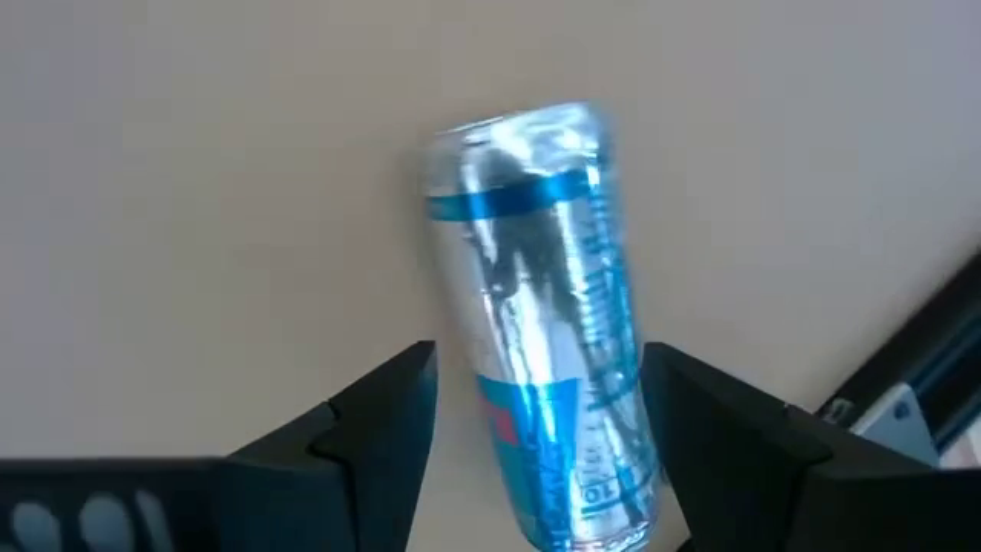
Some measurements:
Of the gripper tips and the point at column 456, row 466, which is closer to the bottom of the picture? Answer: The point at column 456, row 466 is nearer the bottom of the picture than the gripper tips.
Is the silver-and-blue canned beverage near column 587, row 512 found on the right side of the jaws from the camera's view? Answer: yes
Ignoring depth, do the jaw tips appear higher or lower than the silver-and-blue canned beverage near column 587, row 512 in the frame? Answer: In the frame, the jaw tips appear higher than the silver-and-blue canned beverage near column 587, row 512.
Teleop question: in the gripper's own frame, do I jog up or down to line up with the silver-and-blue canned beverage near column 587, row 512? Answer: It's down in the gripper's frame.
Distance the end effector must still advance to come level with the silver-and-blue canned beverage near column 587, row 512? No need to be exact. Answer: That'd be 0.02 m.
